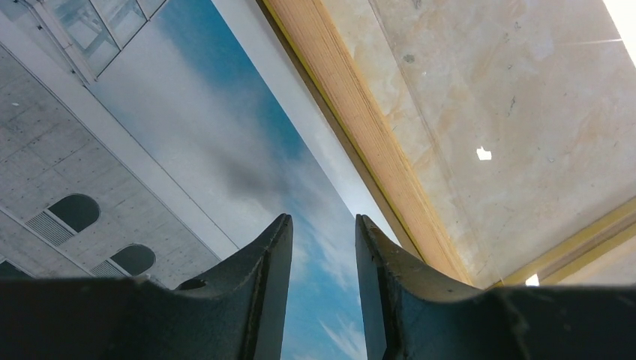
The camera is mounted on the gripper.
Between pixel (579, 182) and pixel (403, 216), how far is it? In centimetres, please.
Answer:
The distance is about 13.5 cm.
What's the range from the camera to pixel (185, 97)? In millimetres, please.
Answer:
139 mm or so.
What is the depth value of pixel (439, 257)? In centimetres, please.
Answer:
Looks like 18.9 cm.
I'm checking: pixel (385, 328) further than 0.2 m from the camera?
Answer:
Nope.
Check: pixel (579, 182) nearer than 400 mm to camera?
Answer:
Yep.
